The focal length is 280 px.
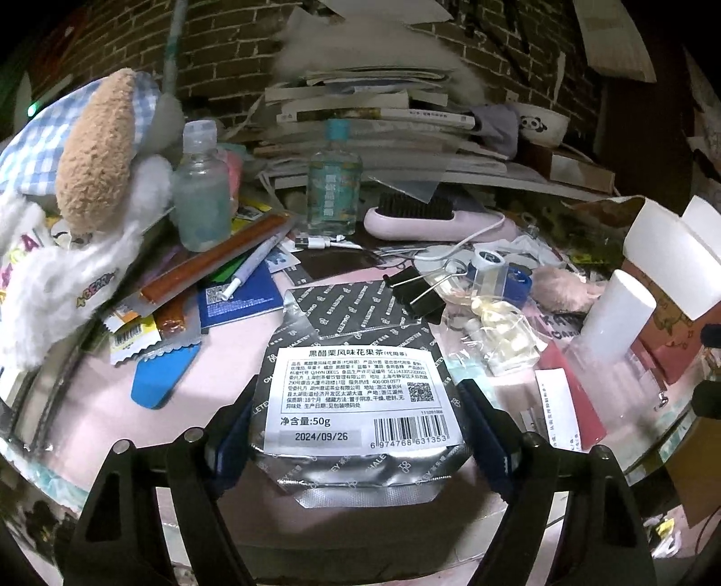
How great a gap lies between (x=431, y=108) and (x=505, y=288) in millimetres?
302

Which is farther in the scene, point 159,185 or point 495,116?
point 495,116

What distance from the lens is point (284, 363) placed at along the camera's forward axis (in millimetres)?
112

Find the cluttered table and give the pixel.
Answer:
(89, 424)

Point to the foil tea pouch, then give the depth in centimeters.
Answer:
(361, 388), 10.2 centimeters

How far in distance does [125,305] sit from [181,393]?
7.7cm

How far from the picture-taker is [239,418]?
0.08 m

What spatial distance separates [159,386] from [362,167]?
0.876 ft

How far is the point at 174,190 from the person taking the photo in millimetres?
161

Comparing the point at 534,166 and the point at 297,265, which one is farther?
the point at 534,166

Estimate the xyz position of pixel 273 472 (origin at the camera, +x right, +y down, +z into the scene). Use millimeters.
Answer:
(-30, 57, 80)

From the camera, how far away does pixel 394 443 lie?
0.08 metres

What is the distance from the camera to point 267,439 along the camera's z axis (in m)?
0.08

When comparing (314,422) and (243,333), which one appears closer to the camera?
(314,422)

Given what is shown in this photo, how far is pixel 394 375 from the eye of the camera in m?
0.11

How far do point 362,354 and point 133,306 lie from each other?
0.15 meters

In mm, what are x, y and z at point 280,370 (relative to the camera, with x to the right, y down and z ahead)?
(-32, 26, 108)

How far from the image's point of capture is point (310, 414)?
0.302 ft

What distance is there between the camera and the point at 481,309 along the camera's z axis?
15.9 cm
